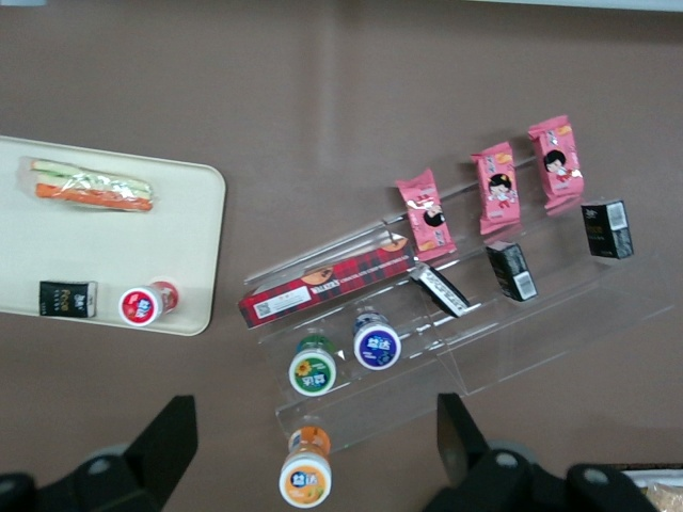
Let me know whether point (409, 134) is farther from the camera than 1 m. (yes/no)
No.
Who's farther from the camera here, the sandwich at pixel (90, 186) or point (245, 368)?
point (245, 368)
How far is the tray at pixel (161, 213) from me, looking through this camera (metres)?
0.636
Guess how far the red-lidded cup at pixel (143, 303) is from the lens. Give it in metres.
0.564
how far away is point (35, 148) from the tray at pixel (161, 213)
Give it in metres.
0.213
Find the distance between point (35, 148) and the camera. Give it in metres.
0.623
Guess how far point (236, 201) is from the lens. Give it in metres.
0.638
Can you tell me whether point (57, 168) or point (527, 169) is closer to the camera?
point (57, 168)
